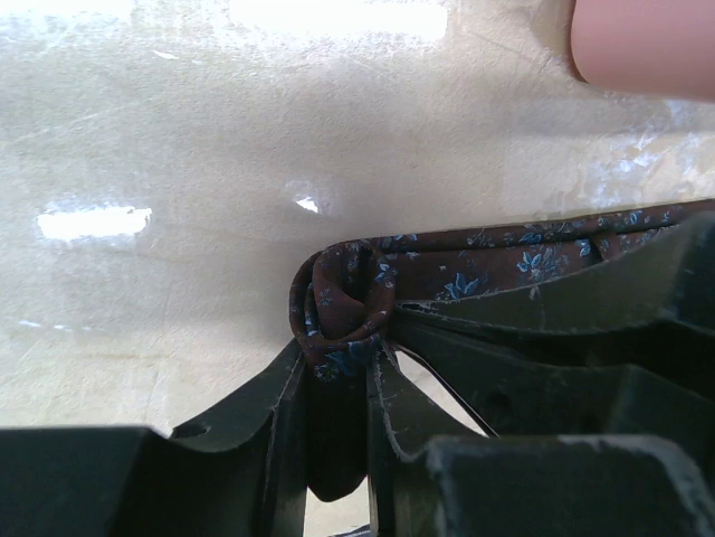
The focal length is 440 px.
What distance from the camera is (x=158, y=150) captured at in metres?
0.146

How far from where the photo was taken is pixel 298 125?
0.156 m

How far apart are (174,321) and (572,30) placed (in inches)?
7.62

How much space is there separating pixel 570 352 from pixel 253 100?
0.411 ft

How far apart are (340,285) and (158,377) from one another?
9.0 centimetres

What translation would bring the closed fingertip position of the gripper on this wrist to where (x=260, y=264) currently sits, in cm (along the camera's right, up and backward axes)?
(-3.3, 2.7, -2.5)

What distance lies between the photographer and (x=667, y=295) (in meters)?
0.066

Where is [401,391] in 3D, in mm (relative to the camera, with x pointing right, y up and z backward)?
(8, -26, -94)

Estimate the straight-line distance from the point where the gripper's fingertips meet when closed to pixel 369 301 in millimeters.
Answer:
17

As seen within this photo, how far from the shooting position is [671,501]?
3.0cm

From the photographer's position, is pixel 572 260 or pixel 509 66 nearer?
pixel 509 66

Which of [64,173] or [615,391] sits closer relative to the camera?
[615,391]

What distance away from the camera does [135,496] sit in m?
0.038

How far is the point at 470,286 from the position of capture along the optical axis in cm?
19.2

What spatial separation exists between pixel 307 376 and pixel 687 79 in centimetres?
14.3

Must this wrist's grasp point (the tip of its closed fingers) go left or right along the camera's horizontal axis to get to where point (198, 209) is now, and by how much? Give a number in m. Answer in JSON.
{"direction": "left", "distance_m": 0.052}

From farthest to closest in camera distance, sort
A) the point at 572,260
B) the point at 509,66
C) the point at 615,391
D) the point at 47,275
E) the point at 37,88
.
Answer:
1. the point at 572,260
2. the point at 509,66
3. the point at 47,275
4. the point at 37,88
5. the point at 615,391

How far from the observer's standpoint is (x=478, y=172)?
0.611 feet

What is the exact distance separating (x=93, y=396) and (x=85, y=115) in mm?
108

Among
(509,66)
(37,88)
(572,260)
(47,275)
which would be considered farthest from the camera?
(572,260)

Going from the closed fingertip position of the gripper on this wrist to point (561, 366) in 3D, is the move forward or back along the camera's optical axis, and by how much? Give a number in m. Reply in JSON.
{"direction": "back", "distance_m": 0.054}

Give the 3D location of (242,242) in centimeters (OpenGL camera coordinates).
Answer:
(-4.7, 1.1, -16.7)

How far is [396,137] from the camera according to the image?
0.169 metres

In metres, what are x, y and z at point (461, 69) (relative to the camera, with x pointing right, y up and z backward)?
(0.037, 0.078, -0.166)

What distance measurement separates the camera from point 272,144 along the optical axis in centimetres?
15.6

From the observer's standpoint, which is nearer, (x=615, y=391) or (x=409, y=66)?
(x=615, y=391)

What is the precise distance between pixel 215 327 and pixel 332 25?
121mm
